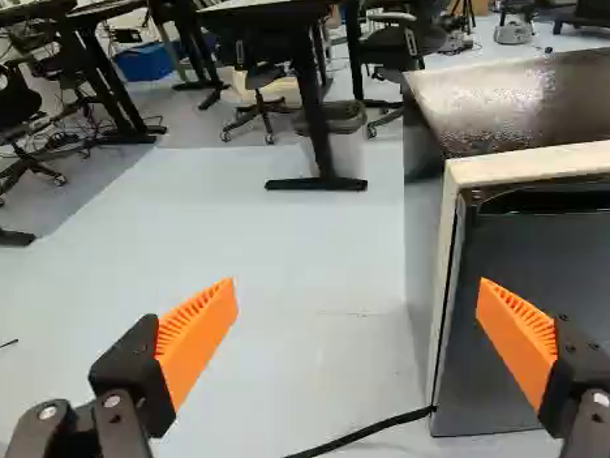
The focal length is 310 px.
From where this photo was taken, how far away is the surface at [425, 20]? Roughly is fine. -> around 130 centimeters
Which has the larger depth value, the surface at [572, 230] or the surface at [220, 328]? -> the surface at [572, 230]
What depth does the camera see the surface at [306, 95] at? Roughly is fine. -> around 126 centimeters
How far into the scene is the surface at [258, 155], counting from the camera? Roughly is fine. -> around 213 centimeters
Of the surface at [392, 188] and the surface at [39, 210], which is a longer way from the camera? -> the surface at [39, 210]
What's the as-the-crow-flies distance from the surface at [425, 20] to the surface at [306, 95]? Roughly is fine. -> around 68 centimeters
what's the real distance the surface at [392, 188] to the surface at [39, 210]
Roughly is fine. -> around 221 centimeters
